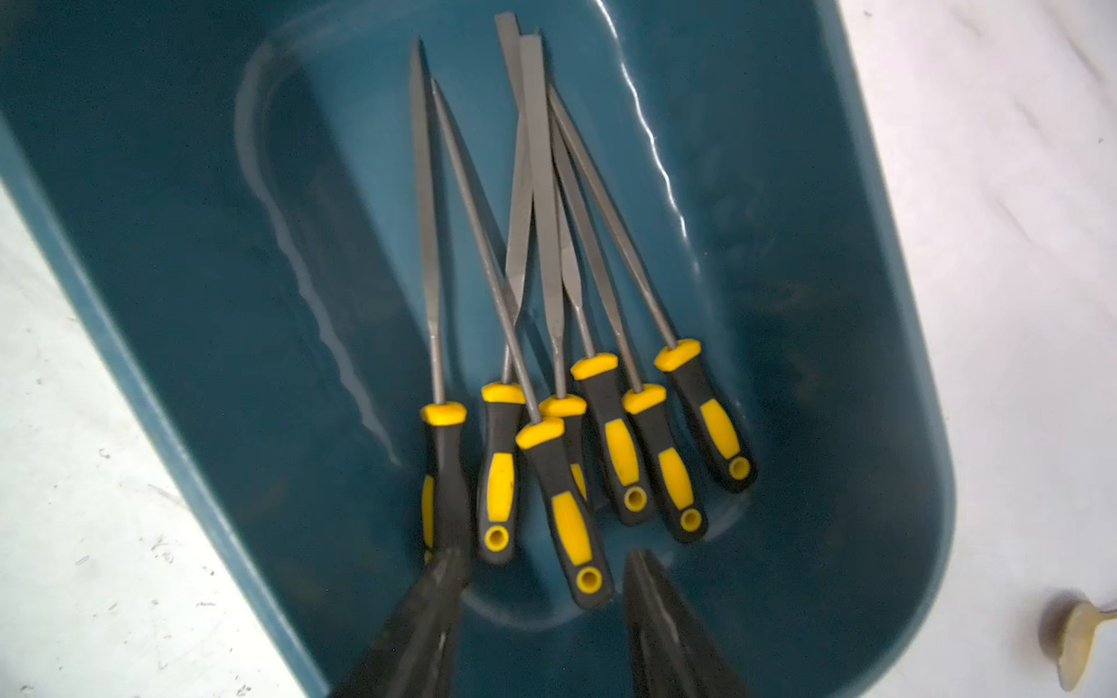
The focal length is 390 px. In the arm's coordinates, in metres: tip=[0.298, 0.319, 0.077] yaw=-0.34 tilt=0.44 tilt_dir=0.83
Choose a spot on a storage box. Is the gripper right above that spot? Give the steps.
Storage box: pixel (876, 303)
Where the gripper would land: (525, 491)
Gap right in the image ≈ 0.085 m
Gap up in the image ≈ 0.062 m
Image right, in the arm's axes = (cos(yaw), sin(yaw)) = (cos(-0.34), sin(-0.34)) = (0.943, -0.333)
Image up, in the arm's axes = (-sin(yaw), cos(yaw)) = (0.333, 0.943)
Move = gap right · image right + gap up · image up = 0.085 · (0.943, -0.333) + 0.062 · (0.333, 0.943) = (0.101, 0.030) m
Goal = tip + move = (0.298, 0.319) + (0.101, 0.030) = (0.399, 0.349) m
Length of the move = √(0.101² + 0.030²) = 0.105 m
Lined up (within 0.02 m)? 0.105 ≥ 0.02, so no
